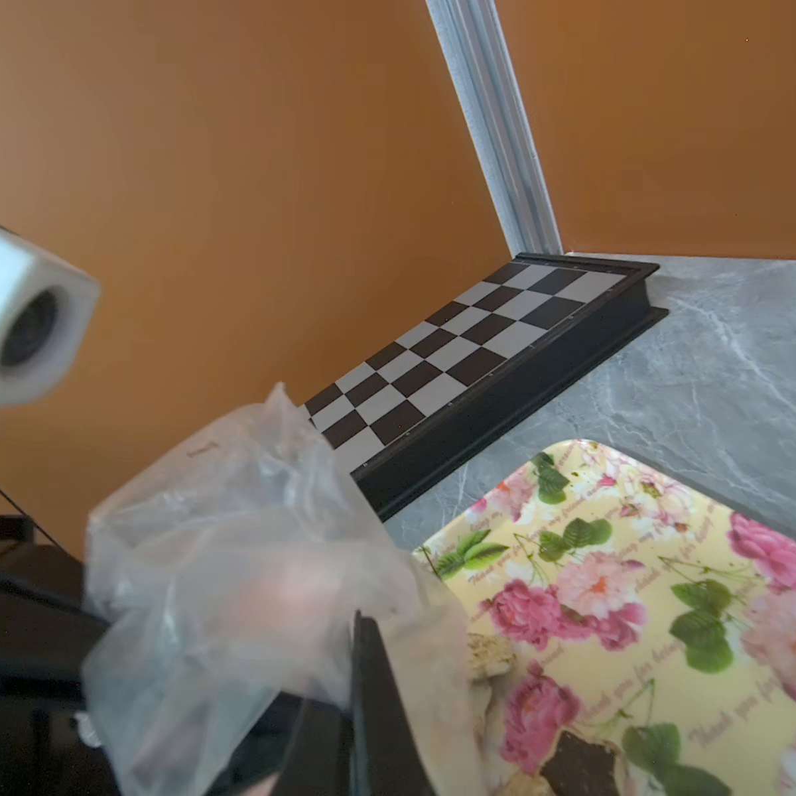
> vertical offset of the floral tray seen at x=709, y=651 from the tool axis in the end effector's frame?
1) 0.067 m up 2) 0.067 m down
2
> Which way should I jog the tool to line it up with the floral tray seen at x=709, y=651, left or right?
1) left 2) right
2
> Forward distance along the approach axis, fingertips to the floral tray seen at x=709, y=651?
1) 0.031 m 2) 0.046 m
2
